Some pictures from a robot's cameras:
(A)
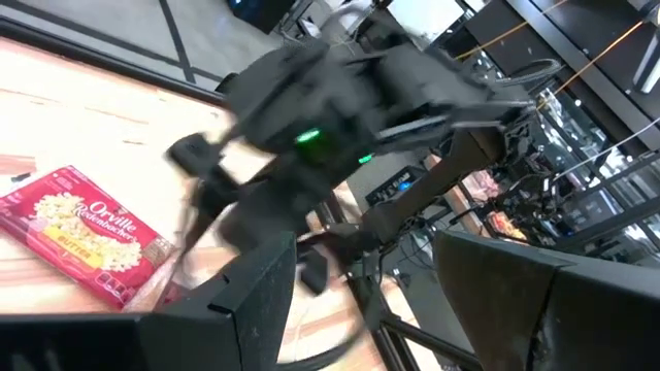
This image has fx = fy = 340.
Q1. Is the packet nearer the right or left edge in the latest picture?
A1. left

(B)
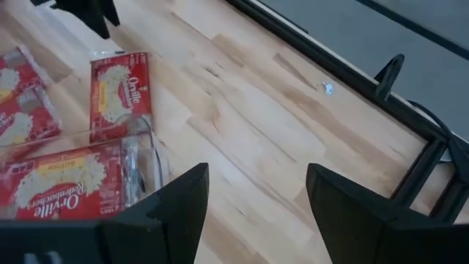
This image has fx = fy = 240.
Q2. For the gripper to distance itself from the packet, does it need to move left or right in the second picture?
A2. right

